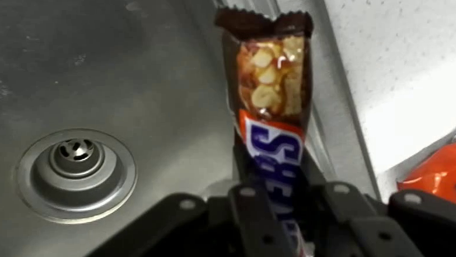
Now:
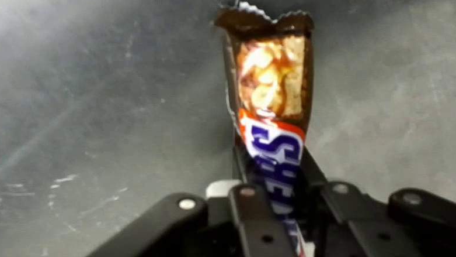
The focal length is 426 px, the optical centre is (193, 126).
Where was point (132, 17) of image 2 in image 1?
out of view
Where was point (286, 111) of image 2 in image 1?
moved
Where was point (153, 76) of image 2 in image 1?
[0, 14]
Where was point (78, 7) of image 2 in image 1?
out of view
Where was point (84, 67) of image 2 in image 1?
out of view
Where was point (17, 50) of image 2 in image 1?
out of view
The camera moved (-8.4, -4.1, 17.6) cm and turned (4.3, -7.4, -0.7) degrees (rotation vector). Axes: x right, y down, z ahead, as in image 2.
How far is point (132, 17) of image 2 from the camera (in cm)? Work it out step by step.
Same point in image 1: out of view, so can't triangulate
Estimated depth ~ 14.9 cm
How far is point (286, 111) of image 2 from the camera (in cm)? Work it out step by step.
Same point in image 1: it moved, so can't triangulate
Estimated depth ~ 14.0 cm
